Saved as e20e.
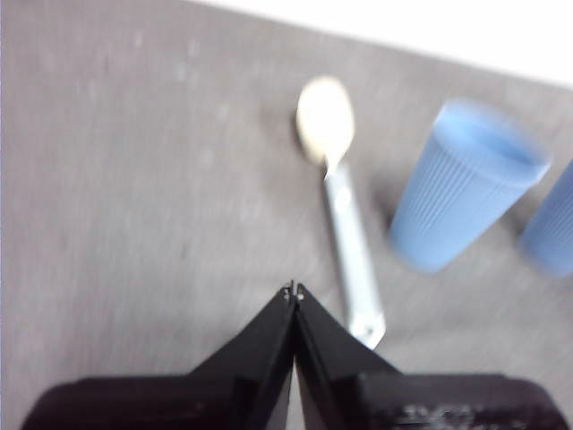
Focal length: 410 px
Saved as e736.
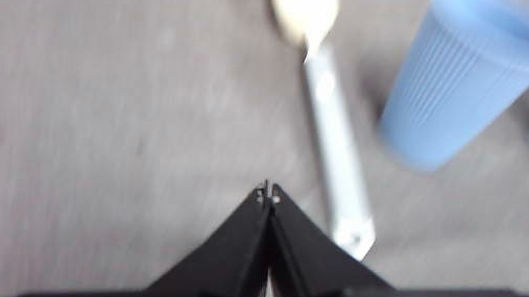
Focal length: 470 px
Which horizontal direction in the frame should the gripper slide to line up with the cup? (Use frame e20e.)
right
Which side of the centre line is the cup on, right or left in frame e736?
right
